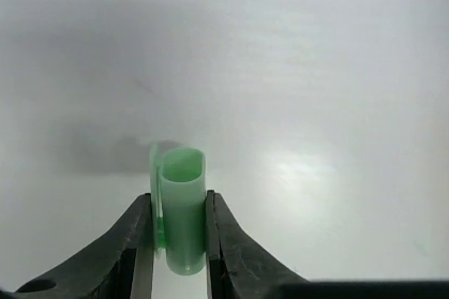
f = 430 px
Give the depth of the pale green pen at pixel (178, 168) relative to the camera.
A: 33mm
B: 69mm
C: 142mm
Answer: C
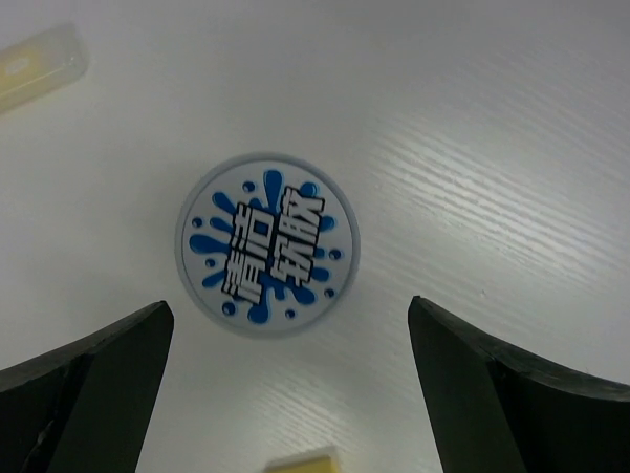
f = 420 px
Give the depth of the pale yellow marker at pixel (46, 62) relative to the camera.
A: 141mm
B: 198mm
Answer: B
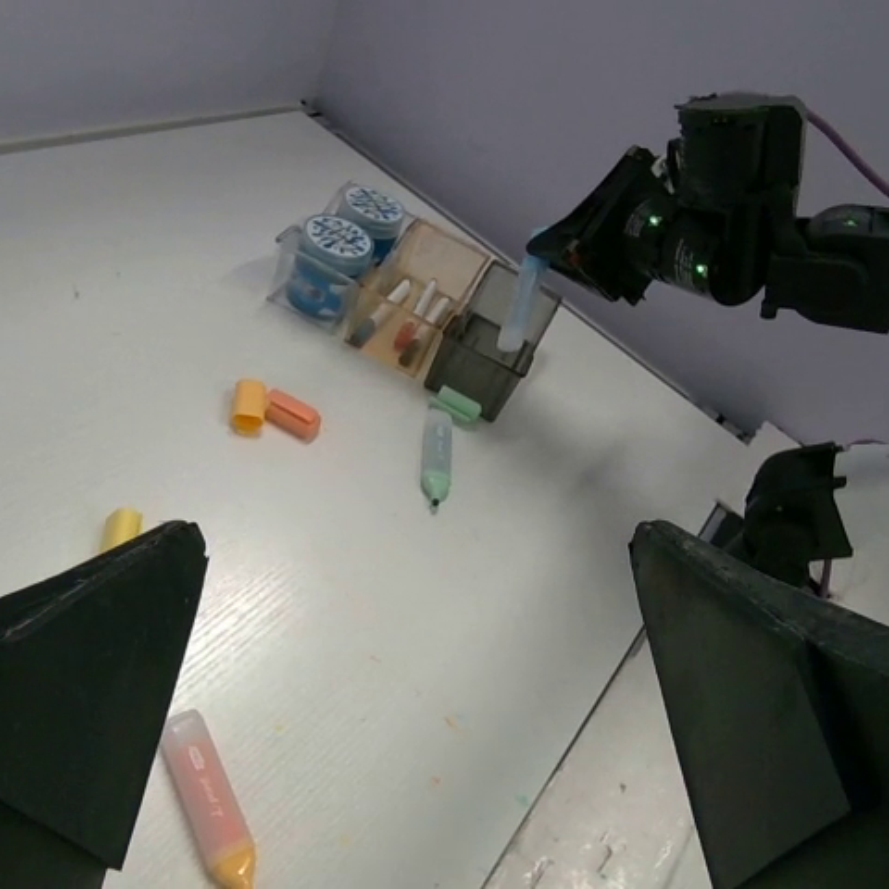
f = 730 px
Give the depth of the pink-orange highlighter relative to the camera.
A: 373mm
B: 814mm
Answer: A
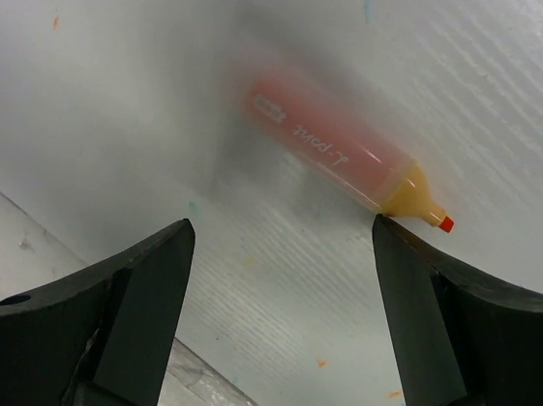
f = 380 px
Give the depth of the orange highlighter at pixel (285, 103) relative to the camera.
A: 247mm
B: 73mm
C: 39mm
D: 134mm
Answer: D
